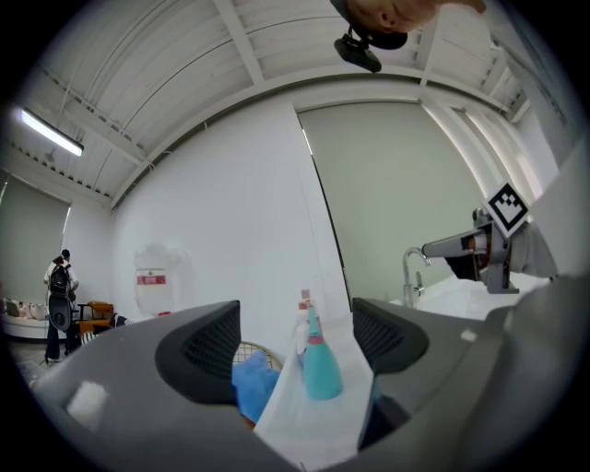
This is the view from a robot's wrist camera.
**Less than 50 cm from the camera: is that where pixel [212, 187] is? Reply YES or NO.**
NO

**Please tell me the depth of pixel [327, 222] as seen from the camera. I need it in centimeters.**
65.0 cm

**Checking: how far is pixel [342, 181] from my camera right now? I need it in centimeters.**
86.9 cm

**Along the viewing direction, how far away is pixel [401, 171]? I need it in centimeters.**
79.8 cm

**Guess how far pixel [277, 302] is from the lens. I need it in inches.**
24.2 in

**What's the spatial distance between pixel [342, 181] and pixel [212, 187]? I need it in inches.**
36.3 in

